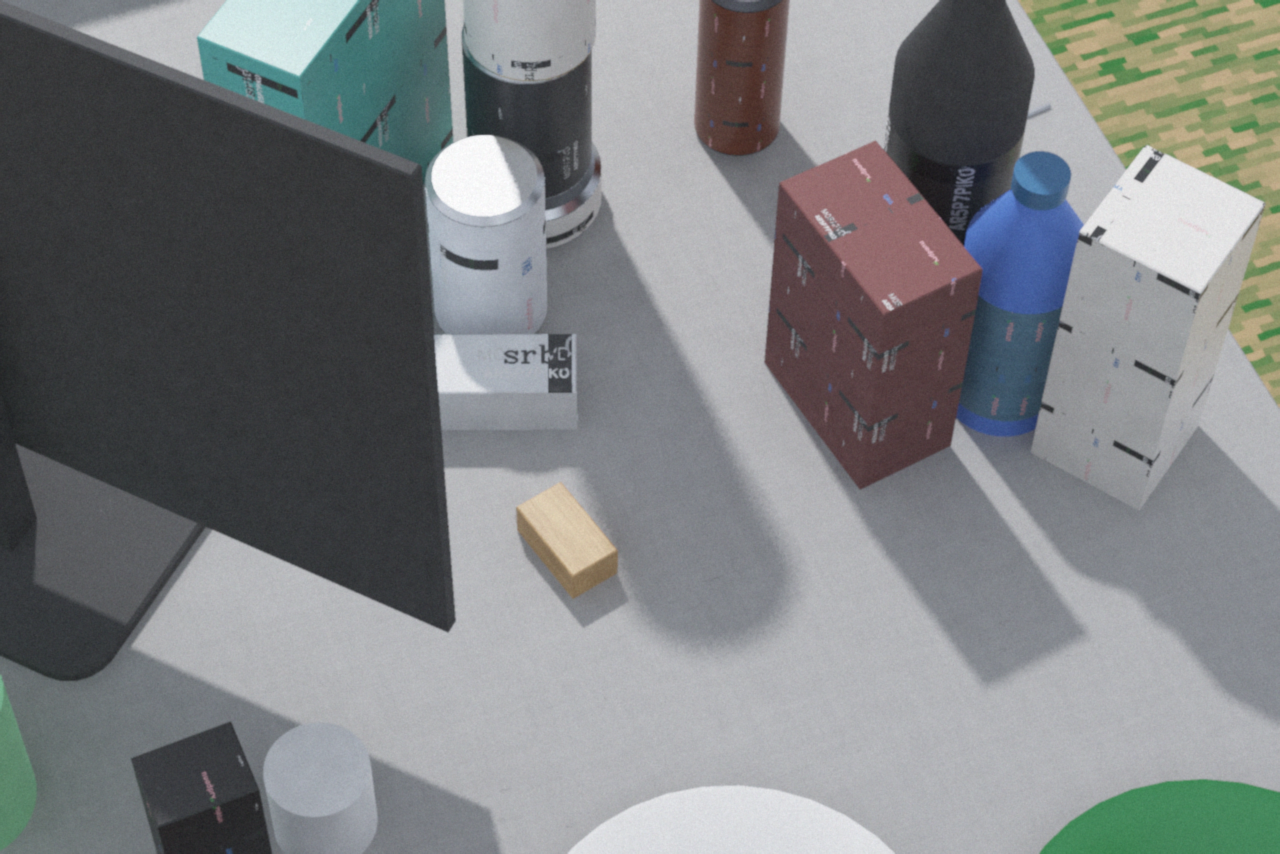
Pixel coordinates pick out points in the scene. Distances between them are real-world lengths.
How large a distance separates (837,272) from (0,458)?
17.83 inches

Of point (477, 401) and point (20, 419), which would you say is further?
point (477, 401)

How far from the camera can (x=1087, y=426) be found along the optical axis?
1.55 metres

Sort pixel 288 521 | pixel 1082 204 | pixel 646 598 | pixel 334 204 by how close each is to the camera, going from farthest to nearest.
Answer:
pixel 1082 204
pixel 646 598
pixel 288 521
pixel 334 204

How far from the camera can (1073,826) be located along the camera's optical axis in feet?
4.74

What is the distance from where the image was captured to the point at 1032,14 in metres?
2.75

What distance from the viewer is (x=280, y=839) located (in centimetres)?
143.9

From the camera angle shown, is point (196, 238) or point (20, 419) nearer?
point (196, 238)

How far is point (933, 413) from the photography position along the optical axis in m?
1.56

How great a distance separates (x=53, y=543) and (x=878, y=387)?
45.9 cm

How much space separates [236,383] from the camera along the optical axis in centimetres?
134.0

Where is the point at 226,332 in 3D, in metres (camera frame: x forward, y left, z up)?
(1.308, 0.192, 0.044)

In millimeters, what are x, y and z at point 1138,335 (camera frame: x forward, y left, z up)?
(1471, -261, 48)

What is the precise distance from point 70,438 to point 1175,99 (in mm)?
1502

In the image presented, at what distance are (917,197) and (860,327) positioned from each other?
0.08 meters

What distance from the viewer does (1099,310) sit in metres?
1.48

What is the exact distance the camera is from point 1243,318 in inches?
99.85
